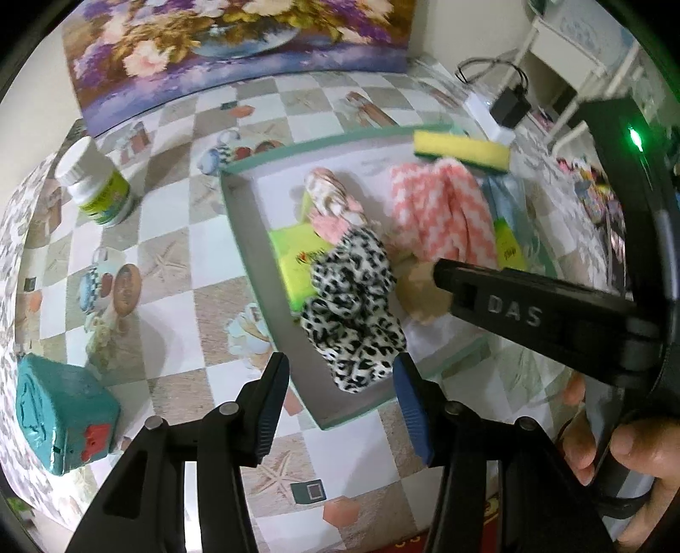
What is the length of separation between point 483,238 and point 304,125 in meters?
0.236

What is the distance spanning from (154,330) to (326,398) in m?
0.156

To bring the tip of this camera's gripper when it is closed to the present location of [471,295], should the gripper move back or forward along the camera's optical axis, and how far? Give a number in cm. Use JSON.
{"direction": "back", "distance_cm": 4.1}

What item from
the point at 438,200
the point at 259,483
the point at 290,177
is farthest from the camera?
the point at 290,177

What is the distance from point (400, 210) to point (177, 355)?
229 mm

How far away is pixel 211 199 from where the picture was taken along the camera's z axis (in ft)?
0.737

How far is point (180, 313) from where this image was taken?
0.191 m

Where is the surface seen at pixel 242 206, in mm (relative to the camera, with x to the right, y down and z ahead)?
(-89, -79, 222)

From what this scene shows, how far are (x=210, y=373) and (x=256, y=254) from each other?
0.343 ft

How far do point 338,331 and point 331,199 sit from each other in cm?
9.5

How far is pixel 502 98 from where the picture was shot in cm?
26.1

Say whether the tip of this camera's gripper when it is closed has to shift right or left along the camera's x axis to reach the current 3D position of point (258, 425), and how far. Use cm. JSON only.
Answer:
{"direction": "left", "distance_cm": 2.5}

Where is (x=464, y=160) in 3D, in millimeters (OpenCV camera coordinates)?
(117, -123, 200)

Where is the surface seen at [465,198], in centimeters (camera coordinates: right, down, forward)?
(11.0, -8.1, 19.7)

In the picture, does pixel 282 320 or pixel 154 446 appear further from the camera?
pixel 282 320

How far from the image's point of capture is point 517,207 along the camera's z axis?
218 mm

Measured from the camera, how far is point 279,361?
0.354 feet

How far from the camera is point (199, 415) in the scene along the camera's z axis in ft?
0.554

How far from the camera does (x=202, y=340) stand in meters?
0.187

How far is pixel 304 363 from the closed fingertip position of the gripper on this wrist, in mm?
67

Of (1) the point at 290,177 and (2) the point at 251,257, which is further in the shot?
(1) the point at 290,177

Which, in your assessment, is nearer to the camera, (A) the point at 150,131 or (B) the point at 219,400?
(B) the point at 219,400

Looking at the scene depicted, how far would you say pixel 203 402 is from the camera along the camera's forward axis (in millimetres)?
173

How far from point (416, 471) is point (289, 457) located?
0.103m

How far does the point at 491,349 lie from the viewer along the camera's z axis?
0.214m

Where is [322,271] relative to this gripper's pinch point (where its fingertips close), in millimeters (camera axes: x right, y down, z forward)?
(-9, -47, 21)

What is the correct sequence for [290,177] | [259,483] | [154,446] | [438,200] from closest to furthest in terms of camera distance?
1. [154,446]
2. [259,483]
3. [438,200]
4. [290,177]
